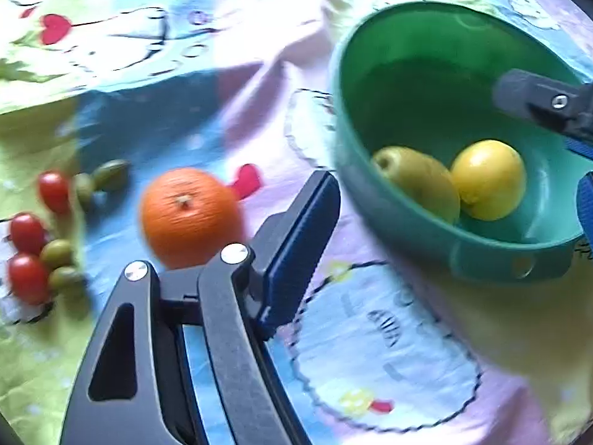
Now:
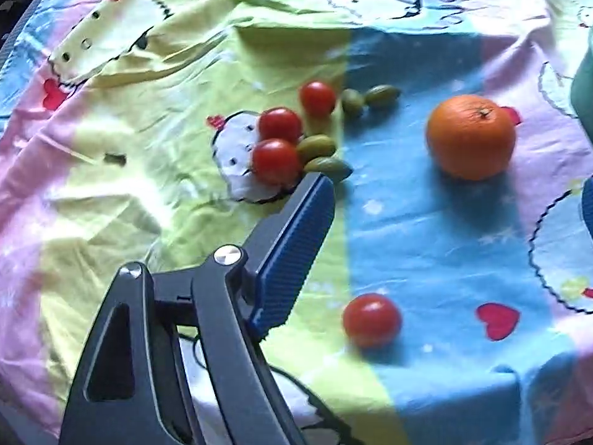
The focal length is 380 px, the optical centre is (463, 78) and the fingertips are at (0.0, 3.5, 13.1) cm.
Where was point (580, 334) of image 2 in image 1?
out of view
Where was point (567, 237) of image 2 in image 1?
[336, 338]
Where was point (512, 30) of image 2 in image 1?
[260, 53]
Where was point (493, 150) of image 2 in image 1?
[204, 244]
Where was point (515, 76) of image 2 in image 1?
[261, 117]
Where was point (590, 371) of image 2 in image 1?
out of view
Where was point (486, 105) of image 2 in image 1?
[191, 186]
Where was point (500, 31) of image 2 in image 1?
[242, 59]
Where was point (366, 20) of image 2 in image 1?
[99, 76]
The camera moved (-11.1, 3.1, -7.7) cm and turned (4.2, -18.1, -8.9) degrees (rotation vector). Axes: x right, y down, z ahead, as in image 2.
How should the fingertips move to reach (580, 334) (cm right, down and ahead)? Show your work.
In image 1: out of view, so can't triangulate
Depth ≈ 17.2 cm
Right of the camera ≈ 6.6 cm
Down from the camera ≈ 14.5 cm
Offset = (right, down, depth) - fingertips = (6.6, 14.5, 17.2) - (0.0, 3.5, 13.1) = (6.6, 11.0, 4.1) cm
Is that point where the fingertips would close? no
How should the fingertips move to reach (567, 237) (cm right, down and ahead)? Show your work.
In image 1: (336, 338)
Lens distortion: too large to triangulate
Depth ≈ 24.3 cm
Right of the camera ≈ 7.2 cm
Down from the camera ≈ 11.1 cm
Offset = (right, down, depth) - fingertips = (7.2, 11.1, 24.3) - (0.0, 3.5, 13.1) = (7.2, 7.6, 11.2) cm
Is that point where the fingertips would close? no
